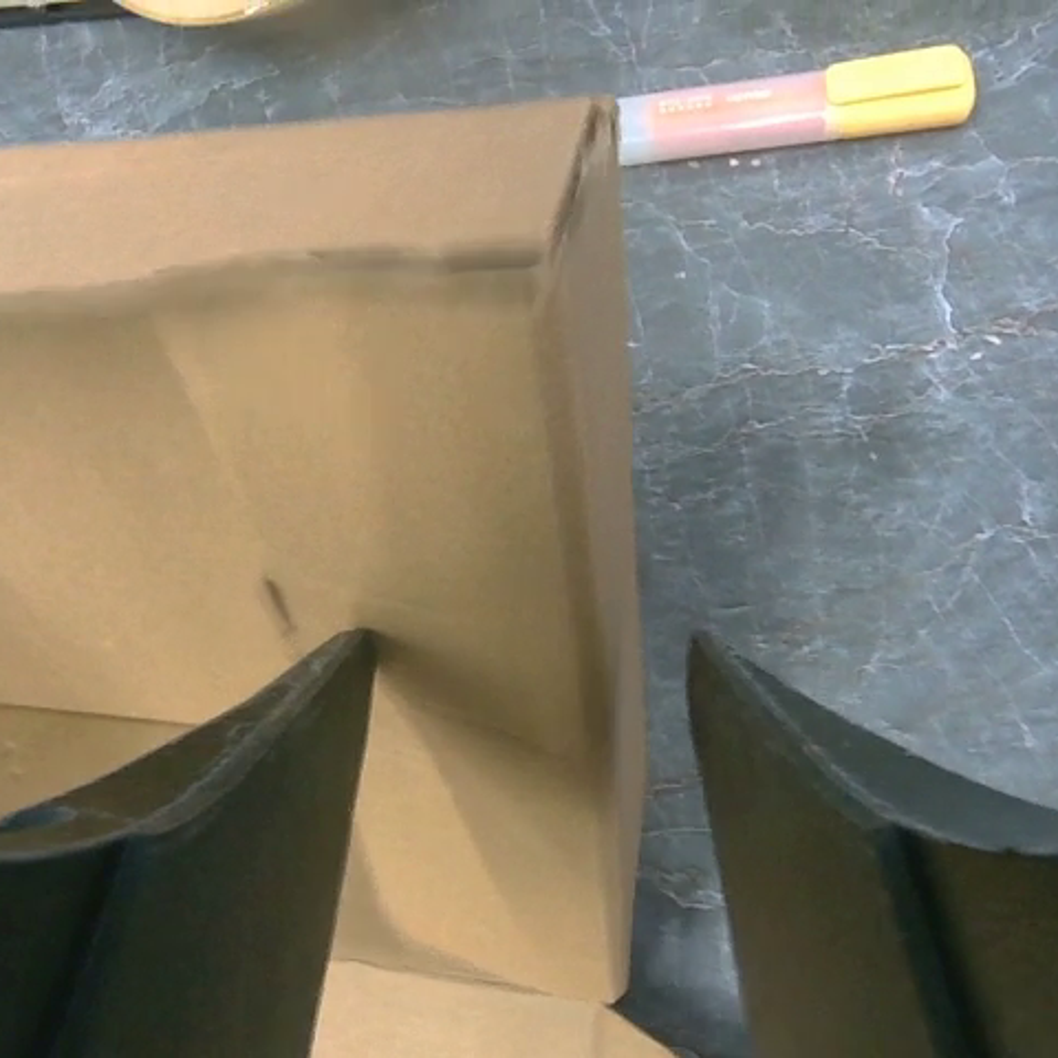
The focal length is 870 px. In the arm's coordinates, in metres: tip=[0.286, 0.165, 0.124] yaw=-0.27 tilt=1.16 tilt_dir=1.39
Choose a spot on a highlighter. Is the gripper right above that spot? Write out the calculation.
Highlighter: pixel (799, 109)
Going straight down, the gripper lands at: (529, 651)
Offset right in the image ≈ 0.070 m
Offset up in the image ≈ 0.183 m
Image right, in the arm's axes = (cos(yaw), sin(yaw)) = (cos(-0.27), sin(-0.27)) = (0.964, -0.267)
Image up, in the arm's axes = (-sin(yaw), cos(yaw)) = (0.267, 0.964)
Move = offset right × image right + offset up × image up = 0.070 × (0.964, -0.267) + 0.183 × (0.267, 0.964) = (0.116, 0.158) m
Goal = tip + move = (0.286, 0.165) + (0.116, 0.158) = (0.402, 0.323) m
Distance to move = √(0.116² + 0.158²) = 0.196 m
Lined up (within 0.02 m)? 0.196 ≥ 0.02, so no
